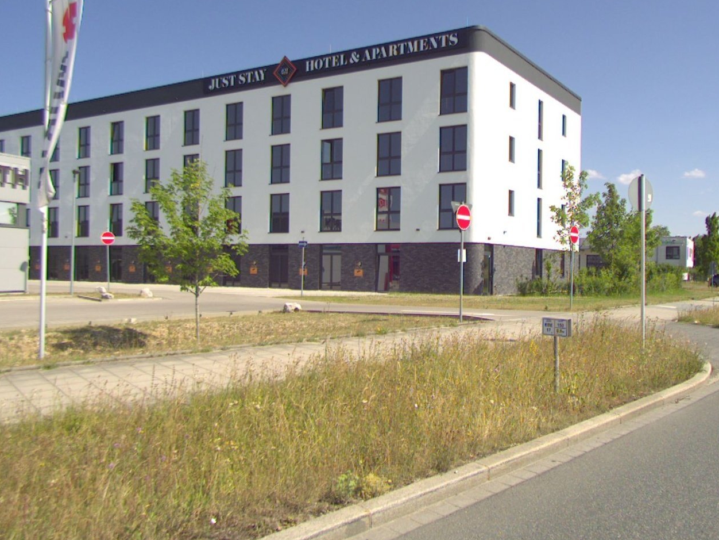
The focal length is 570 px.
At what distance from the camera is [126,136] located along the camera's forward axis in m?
45.7

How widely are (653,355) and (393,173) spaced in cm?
2673

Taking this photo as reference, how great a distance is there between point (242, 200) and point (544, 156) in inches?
817

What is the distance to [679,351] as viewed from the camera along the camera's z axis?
26.4 ft

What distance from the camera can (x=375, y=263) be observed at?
3447cm

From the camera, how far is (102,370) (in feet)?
24.5

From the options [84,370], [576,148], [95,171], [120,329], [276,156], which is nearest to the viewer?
[84,370]

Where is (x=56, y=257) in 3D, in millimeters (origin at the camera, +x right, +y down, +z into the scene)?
(-25800, -973, 49942)

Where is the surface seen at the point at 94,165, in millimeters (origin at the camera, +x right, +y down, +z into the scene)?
(-21573, -8232, 47531)

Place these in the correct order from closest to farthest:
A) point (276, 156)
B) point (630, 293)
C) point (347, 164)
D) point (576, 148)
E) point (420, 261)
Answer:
point (630, 293)
point (420, 261)
point (347, 164)
point (276, 156)
point (576, 148)

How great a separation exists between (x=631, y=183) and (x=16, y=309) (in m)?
20.7

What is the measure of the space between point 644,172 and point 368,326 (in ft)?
20.6

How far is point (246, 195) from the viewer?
1553 inches

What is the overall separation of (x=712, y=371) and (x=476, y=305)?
13.3 meters

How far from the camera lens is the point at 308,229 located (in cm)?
3688

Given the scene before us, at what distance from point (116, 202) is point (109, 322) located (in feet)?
107

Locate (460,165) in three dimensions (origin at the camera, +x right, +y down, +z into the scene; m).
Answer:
(5.71, -5.69, 32.02)

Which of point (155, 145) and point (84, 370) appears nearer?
point (84, 370)

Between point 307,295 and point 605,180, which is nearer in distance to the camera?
point 307,295

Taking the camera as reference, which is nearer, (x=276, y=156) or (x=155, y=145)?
(x=276, y=156)

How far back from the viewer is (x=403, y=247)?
1317 inches

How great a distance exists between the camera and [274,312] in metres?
19.7

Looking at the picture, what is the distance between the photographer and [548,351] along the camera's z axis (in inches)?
344
